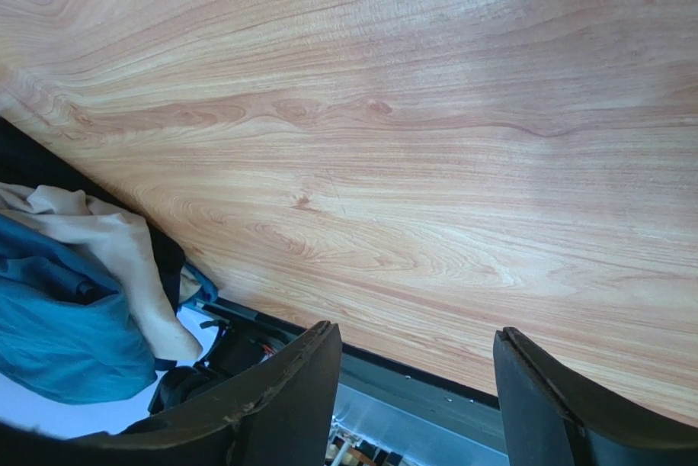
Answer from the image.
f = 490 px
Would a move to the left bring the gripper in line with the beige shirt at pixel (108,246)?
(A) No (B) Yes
B
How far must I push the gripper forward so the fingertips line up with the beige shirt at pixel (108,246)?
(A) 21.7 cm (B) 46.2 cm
A
